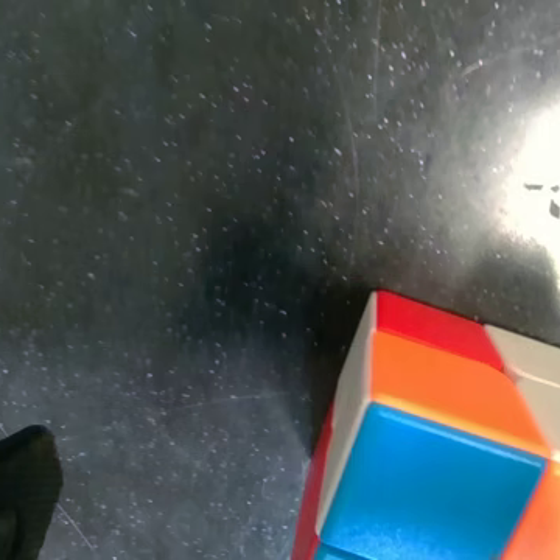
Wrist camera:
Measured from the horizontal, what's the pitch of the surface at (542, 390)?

90°

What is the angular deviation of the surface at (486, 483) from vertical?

90°

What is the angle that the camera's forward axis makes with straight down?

18°

